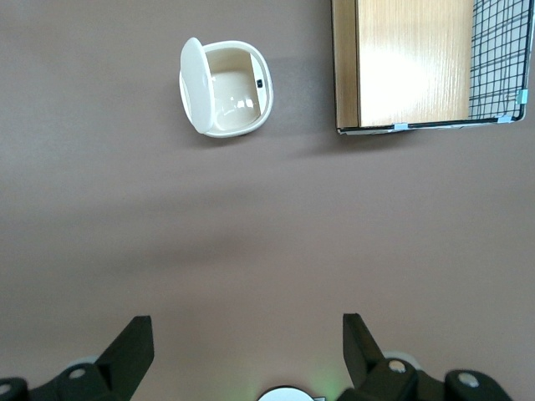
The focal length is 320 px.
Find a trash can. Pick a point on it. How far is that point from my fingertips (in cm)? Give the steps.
Where the fingertips would meet: pixel (250, 311), depth ~ 15.5 cm
Trash can: pixel (226, 88), depth ~ 56.9 cm
Forward = object depth - fingertip depth = 56.9 - 15.5 = 41.4 cm
Right of the fingertips ~ -7.0 cm
Down from the fingertips ~ -25.3 cm
Distance = sqrt(forward**2 + right**2 + down**2) = sqrt(41.4**2 + (-7.0)**2 + (-25.3)**2) = 49.0 cm
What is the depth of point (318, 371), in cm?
71.3
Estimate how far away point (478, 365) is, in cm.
71.9
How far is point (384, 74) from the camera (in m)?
0.434
